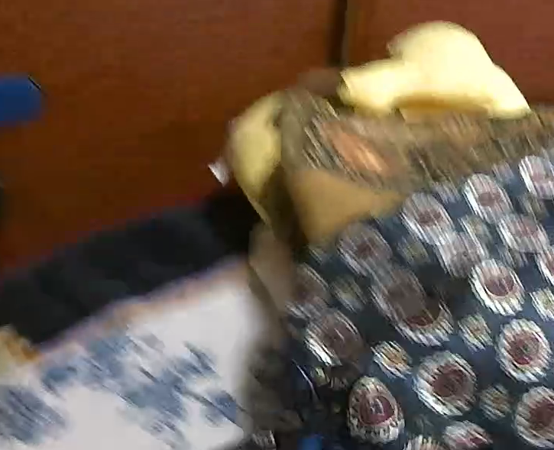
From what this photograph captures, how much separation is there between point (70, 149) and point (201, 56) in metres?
0.220

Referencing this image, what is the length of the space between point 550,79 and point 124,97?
2.707 ft

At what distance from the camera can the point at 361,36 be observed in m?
0.694

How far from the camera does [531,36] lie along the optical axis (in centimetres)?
79.4

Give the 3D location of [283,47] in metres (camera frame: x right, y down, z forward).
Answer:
(-0.002, -0.267, 0.685)

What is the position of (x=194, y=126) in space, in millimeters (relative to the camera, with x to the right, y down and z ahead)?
(-127, -149, 700)

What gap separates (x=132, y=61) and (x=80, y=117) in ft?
0.331

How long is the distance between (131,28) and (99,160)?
191 millimetres

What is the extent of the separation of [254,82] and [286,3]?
0.129 meters

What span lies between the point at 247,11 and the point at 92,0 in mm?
219

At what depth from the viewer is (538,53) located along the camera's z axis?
82.2 cm

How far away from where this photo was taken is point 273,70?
698 mm

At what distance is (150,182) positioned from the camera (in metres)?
0.718

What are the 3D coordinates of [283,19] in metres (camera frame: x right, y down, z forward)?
(-0.006, -0.304, 0.659)

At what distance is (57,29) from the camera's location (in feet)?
1.769

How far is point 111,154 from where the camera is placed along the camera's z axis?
66.9 cm

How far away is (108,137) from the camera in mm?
652

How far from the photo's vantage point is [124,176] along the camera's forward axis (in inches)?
27.39
